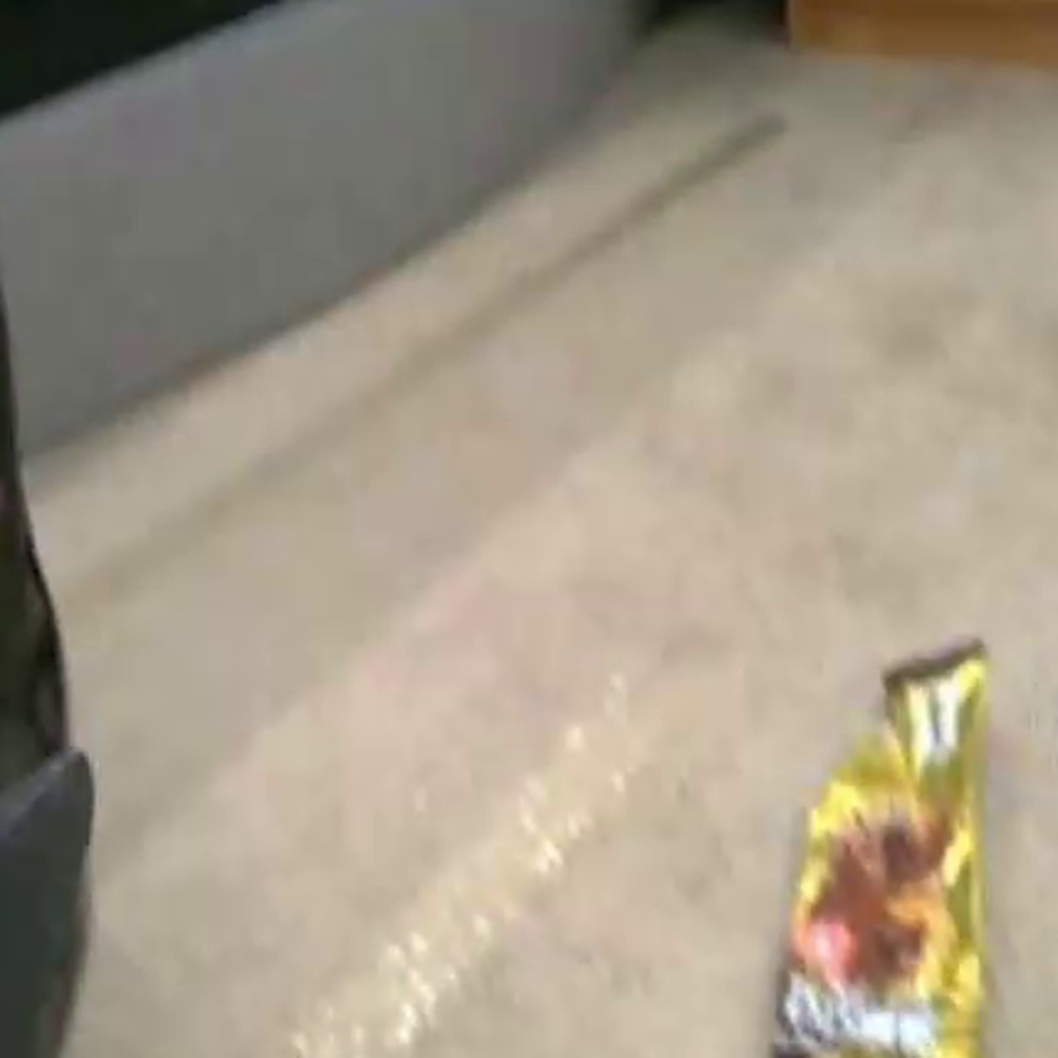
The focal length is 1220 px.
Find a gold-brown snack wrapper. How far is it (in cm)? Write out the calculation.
Location: (883, 970)
Endpoints: (798, 884), (983, 895)
Size in the image = sqrt((983 - 798)^2 + (895 - 884)^2) = 185 px
Actual size ≈ 7.1 cm
Depth = focal length * actual size / size in the image = 1220 * 7.1 / 185 = 46.8 cm
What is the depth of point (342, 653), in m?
0.673
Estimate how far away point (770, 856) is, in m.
0.528
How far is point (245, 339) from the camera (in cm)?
98.8
